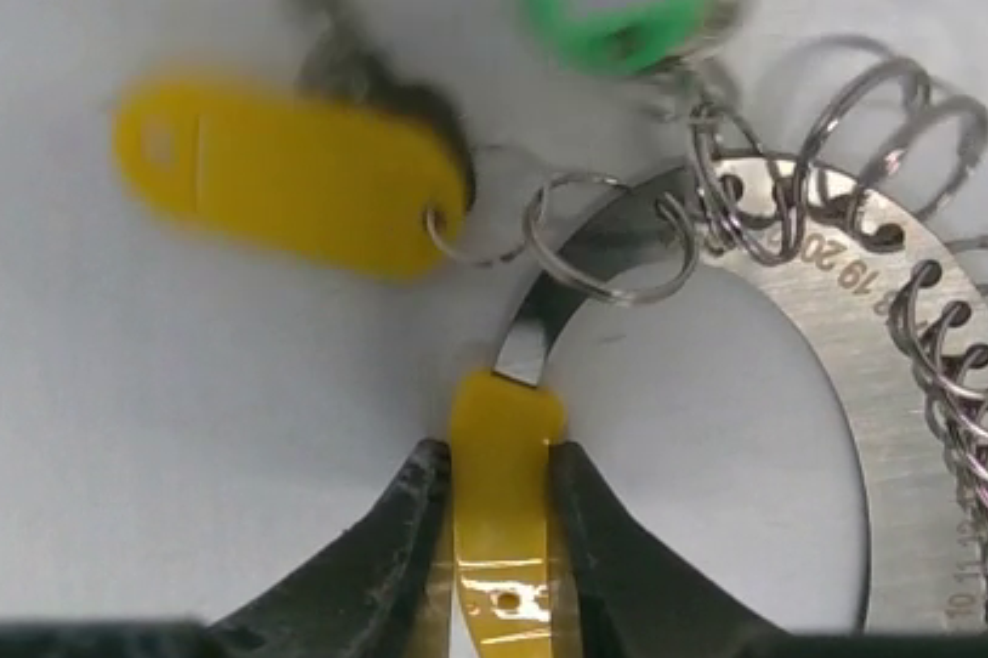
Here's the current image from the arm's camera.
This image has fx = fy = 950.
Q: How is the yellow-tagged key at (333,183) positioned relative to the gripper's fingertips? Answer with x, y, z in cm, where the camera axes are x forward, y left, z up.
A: (-2.0, 2.3, 4.1)
